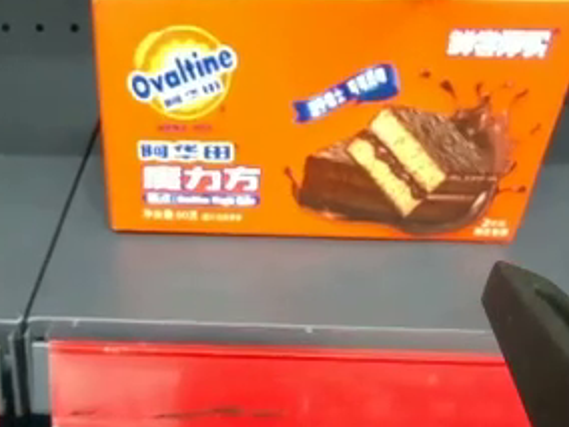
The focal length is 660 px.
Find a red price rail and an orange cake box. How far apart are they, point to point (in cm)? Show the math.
Red price rail: pixel (233, 343), depth ≈ 24.8 cm
Orange cake box: pixel (331, 99), depth ≈ 25.0 cm
Gap in the image plane ≈ 10.1 cm
Depth gap = 25.0 - 24.8 = 0.2 cm
Distance = √(gap in the image plane² + depth gap²) = √(10.1² + 0.2²) = 10.1 cm
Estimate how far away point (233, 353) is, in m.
0.246
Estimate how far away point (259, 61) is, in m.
0.242
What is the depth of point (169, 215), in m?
0.285
